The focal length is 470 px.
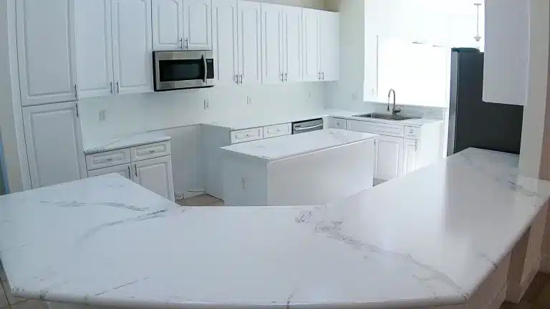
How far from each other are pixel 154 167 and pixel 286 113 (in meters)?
2.40

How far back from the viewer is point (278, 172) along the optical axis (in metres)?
3.81

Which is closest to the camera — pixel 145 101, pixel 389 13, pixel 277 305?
pixel 277 305

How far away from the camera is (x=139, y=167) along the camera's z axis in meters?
4.64

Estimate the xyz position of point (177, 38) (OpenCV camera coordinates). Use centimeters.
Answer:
(-102, -123, 496)

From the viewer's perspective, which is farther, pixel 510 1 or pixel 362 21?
pixel 362 21

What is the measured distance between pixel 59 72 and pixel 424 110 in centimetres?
432

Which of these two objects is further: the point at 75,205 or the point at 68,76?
the point at 68,76

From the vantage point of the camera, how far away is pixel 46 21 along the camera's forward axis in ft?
12.1

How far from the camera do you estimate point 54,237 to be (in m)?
1.82

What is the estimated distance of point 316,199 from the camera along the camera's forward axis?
14.1ft

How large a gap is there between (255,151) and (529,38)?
2.18m

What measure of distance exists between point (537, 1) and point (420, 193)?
1.13 meters

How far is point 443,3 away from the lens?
5.85 metres

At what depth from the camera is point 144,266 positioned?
1.53 metres

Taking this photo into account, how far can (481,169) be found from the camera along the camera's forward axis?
274 centimetres

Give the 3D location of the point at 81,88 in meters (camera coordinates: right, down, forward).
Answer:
(-1.76, -0.60, 4.29)

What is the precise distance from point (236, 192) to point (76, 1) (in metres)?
2.21

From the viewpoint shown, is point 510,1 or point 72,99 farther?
point 72,99

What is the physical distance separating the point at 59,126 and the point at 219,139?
1.86 metres

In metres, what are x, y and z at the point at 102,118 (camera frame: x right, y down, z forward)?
(-1.77, -0.37, 4.83)

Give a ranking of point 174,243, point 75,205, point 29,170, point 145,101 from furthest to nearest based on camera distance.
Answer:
point 145,101 > point 29,170 > point 75,205 > point 174,243

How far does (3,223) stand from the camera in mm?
2021
